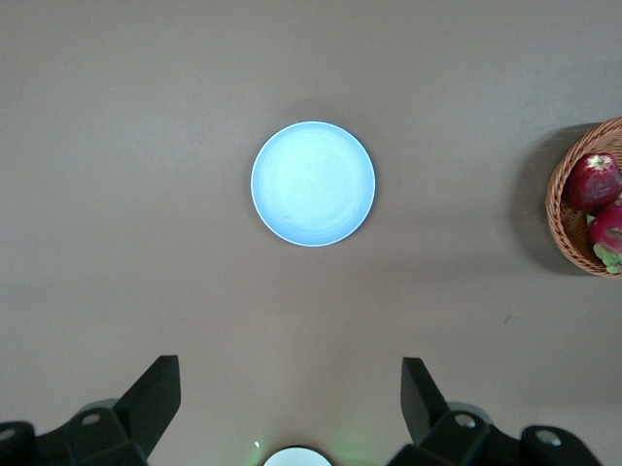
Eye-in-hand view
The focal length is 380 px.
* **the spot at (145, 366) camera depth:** 702mm
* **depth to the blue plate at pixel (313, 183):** 623mm
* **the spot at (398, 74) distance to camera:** 592mm
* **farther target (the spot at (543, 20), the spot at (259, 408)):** the spot at (259, 408)
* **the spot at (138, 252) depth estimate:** 660mm
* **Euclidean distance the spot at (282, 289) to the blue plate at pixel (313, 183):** 193mm
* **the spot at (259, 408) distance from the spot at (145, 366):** 227mm
